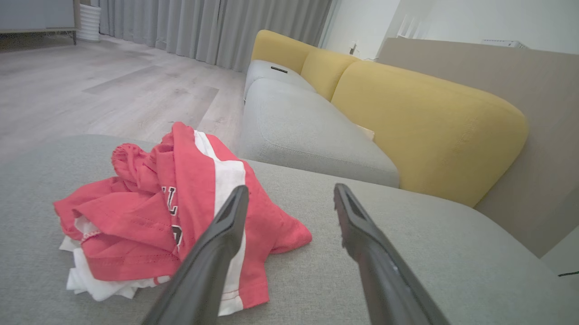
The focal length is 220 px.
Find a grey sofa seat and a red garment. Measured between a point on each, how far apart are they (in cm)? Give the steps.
Grey sofa seat: at (300, 136), depth: about 73.5 cm
Red garment: at (137, 215), depth: about 16.8 cm
Offset across the image: about 21.8 cm
Depth offset = 73.5 - 16.8 = 56.7 cm
Straight-line distance = sqrt(offset across the image^2 + depth offset^2) = sqrt(21.8^2 + 56.7^2) = 60.7 cm
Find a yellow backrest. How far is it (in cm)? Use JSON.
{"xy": [451, 131], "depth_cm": 71.3}
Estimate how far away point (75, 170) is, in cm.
29.9
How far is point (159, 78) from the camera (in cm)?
198.7
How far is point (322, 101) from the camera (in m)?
1.347
